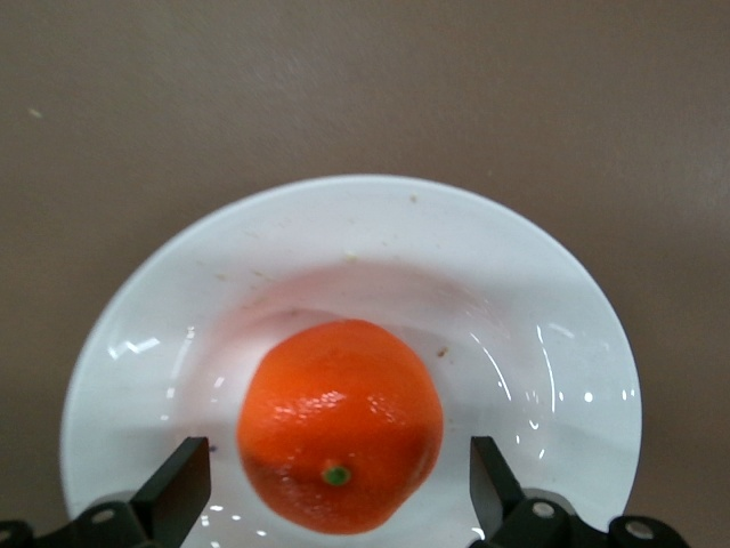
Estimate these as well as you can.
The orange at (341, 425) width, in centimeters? 7.0 cm.
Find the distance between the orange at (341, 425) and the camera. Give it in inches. 5.5 in.
